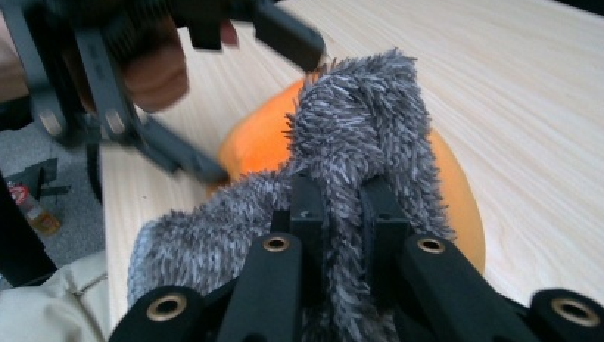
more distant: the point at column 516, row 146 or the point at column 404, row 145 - the point at column 516, row 146
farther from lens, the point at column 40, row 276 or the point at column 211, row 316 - the point at column 40, row 276
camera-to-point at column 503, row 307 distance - 2in
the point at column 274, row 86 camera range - 14in
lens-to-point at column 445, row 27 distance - 16in
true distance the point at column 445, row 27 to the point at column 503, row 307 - 18in
